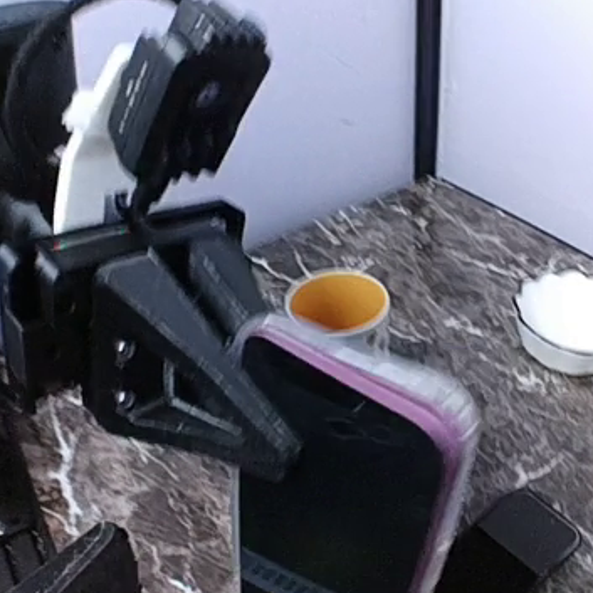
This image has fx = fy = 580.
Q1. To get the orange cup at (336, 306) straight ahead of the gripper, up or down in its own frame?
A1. down

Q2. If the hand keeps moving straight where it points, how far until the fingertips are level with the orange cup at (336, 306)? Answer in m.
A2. 0.393

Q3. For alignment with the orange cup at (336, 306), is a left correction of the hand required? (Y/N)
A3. Y.

